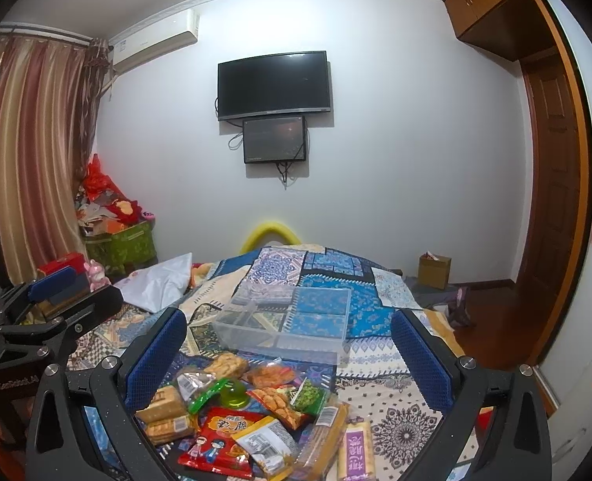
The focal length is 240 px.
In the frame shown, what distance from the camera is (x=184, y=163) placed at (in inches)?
61.78

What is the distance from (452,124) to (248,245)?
66.79 inches

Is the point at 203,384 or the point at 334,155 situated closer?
the point at 203,384

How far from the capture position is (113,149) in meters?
1.574

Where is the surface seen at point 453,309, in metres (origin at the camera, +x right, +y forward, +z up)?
(0.964, 1.210, -0.413)

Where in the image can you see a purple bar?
[354, 450]

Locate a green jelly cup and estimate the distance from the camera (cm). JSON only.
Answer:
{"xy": [234, 392], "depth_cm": 31.3}

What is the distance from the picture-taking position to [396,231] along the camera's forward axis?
1558 millimetres

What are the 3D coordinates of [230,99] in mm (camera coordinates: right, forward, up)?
(-410, 1331, 911)

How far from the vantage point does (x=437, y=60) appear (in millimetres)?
1144

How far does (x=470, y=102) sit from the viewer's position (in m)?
1.201

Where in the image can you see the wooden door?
(554, 203)

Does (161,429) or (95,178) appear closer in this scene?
(161,429)

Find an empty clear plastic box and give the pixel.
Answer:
(287, 323)

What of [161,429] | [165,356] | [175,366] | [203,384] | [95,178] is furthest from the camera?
[95,178]

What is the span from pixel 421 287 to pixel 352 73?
4.720ft

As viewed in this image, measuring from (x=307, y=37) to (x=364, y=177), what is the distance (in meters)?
1.065

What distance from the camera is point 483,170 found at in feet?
4.391

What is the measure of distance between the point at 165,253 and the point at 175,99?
1237 millimetres

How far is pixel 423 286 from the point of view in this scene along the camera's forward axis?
4.450 feet

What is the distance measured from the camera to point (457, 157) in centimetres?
134.7

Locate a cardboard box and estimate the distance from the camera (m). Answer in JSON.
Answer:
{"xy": [434, 272], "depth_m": 1.298}

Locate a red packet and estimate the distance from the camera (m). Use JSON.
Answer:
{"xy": [221, 435], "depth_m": 0.229}
